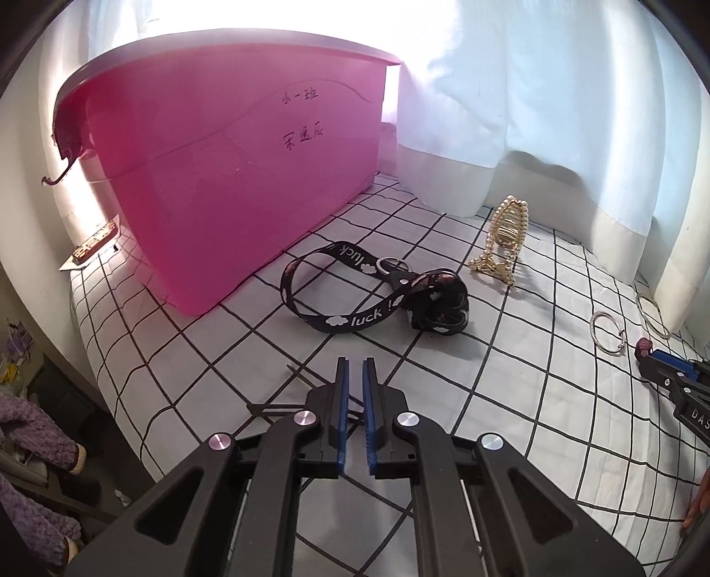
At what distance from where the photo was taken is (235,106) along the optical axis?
0.121 m

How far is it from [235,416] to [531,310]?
0.742 ft

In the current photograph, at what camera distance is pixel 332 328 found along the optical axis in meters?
0.176

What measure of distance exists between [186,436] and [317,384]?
8.7 cm

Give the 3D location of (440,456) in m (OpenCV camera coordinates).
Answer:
(0.022, 0.042, 0.060)

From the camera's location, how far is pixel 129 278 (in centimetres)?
22.5

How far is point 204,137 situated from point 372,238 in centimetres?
17.9

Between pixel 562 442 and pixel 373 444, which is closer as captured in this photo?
pixel 373 444

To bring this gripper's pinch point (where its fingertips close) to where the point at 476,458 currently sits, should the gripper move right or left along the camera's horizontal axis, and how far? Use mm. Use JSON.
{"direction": "right", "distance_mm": 35}

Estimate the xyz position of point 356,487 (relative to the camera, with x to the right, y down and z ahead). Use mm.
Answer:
(1, 91, 107)

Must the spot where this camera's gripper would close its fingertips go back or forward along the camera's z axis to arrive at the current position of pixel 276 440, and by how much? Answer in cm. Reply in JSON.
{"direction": "back", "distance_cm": 6.5}

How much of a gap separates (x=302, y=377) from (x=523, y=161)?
36.0cm

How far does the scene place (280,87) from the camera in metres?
0.139

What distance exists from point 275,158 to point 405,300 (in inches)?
5.37

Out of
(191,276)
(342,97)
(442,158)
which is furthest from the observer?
(442,158)

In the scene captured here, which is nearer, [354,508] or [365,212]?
[354,508]

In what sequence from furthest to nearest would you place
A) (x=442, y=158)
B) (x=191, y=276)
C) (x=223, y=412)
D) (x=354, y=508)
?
(x=442, y=158), (x=191, y=276), (x=223, y=412), (x=354, y=508)

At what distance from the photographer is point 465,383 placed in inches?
5.80

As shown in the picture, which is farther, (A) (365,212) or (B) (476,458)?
(A) (365,212)

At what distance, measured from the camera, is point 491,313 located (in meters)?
0.188

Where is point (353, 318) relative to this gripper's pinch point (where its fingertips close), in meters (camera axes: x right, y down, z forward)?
(-0.001, -0.020, 0.054)

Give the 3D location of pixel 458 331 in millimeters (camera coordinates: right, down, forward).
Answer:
(67, 23, 168)

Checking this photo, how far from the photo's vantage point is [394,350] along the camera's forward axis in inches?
6.56

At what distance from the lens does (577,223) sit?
10.58 inches

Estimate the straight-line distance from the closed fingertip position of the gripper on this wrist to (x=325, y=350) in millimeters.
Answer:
41

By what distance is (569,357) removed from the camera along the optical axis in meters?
0.153

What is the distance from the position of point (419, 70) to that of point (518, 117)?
0.143 m
